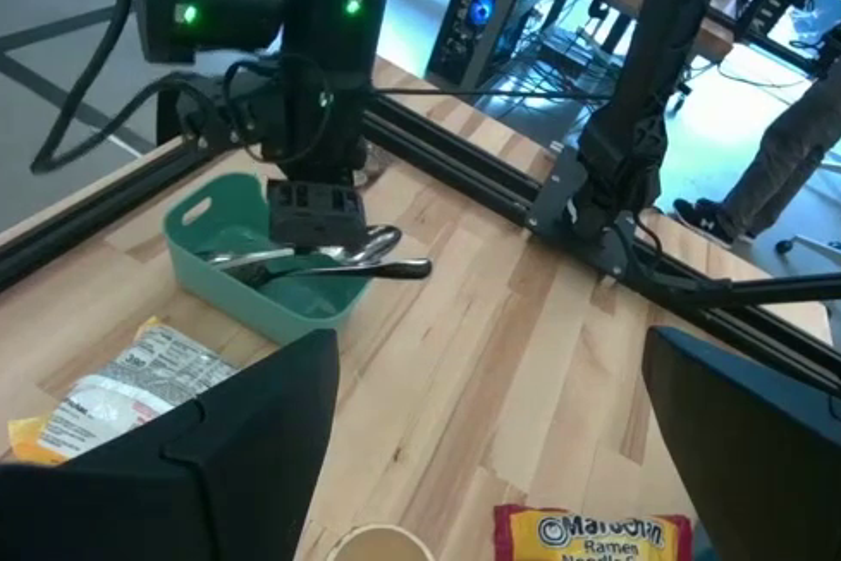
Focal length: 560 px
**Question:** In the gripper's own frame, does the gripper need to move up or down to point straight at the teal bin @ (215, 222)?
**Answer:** Move down.

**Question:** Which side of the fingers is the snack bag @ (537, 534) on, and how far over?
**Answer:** Around 48 mm right.

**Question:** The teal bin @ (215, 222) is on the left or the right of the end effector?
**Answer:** From what I can see, left.

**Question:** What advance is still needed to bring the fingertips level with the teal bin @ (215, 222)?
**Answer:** 359 mm more.

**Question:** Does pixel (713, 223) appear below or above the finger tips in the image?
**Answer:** Pixel (713, 223) appears above the finger tips in the image.

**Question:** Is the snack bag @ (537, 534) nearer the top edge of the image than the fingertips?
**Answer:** No.

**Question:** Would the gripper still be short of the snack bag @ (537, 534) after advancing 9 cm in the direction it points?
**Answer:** yes

